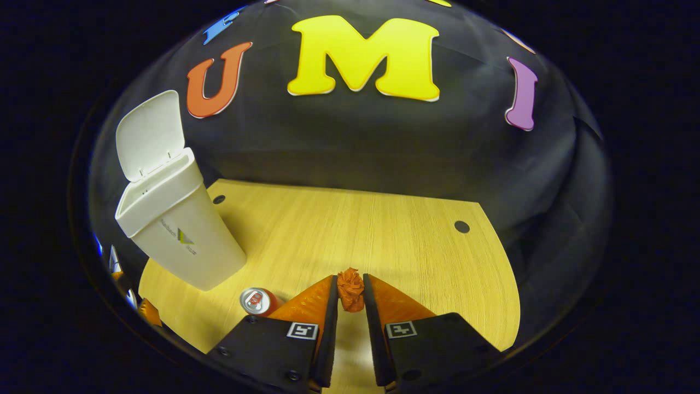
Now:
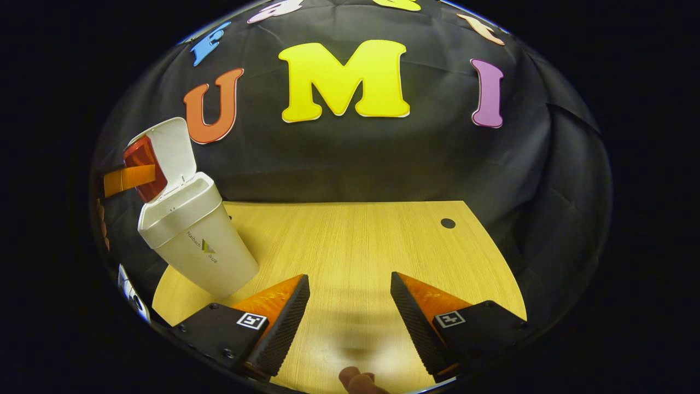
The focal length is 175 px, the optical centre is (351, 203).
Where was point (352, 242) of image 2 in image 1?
[354, 238]
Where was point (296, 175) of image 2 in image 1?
[298, 155]
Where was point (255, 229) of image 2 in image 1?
[248, 213]
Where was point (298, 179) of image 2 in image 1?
[301, 160]
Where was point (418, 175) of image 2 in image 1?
[437, 169]
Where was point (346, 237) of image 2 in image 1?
[349, 231]
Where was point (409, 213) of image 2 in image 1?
[421, 210]
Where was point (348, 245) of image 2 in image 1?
[349, 242]
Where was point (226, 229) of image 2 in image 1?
[206, 215]
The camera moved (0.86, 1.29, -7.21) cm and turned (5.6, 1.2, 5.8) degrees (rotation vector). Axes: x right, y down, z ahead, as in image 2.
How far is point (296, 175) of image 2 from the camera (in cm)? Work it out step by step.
In image 1: (298, 155)
Lens distortion: too large to triangulate
Estimated depth ≈ 56.2 cm
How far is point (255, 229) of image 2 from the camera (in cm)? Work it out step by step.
In image 1: (248, 213)
Lens distortion: too large to triangulate
Estimated depth ≈ 55.2 cm
